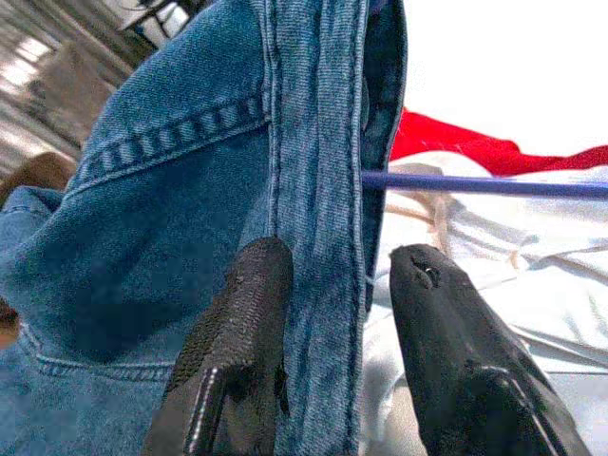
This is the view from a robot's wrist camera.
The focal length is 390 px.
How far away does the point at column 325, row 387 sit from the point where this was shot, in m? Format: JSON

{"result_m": 0.091}

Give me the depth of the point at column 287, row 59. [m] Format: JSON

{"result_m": 0.105}

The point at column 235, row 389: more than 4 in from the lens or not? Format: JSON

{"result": false}

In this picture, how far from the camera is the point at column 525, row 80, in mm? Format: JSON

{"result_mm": 264}

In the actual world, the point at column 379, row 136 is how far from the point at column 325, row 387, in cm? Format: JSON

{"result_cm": 7.1}

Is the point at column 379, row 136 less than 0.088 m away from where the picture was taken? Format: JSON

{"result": false}

